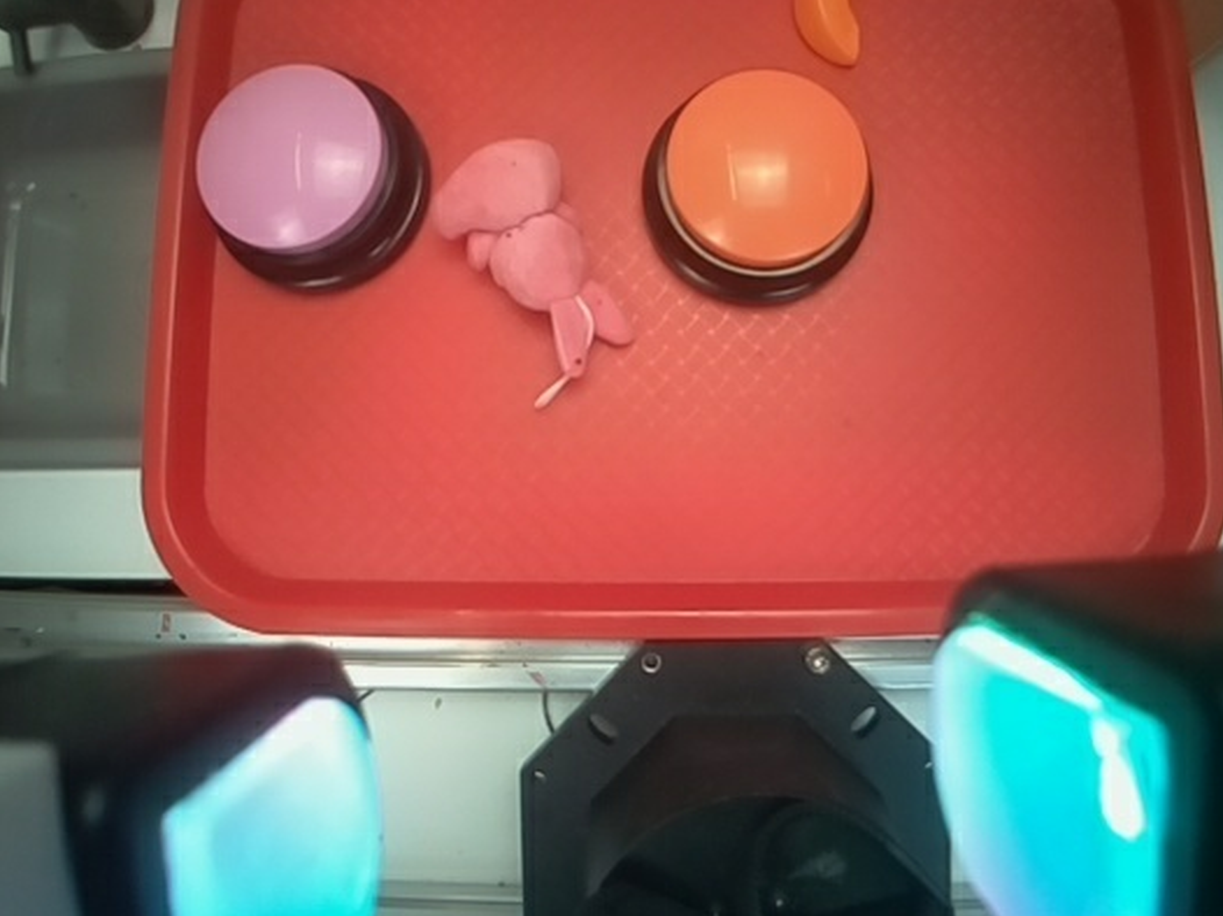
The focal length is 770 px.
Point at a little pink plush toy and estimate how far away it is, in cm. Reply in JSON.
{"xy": [528, 261], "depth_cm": 26.3}
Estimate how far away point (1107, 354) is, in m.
0.292
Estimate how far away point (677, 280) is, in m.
0.294
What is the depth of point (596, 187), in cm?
29.7
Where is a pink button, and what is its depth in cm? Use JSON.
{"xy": [298, 161], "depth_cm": 26.5}
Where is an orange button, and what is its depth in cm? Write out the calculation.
Pixel: (763, 177)
Edges: (656, 169), (868, 169)
Apparent span = 868 - 656 = 212 px
Real span: about 7.4 cm
Distance = focal length * real span / apparent span = 770 * 7.4 / 212 = 26.9 cm
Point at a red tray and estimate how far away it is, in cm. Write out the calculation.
Pixel: (703, 521)
Edges: (156, 258), (1210, 258)
Apparent span = 1210 - 156 = 1054 px
Real span: about 40.0 cm
Distance = focal length * real span / apparent span = 770 * 40.0 / 1054 = 29.2 cm
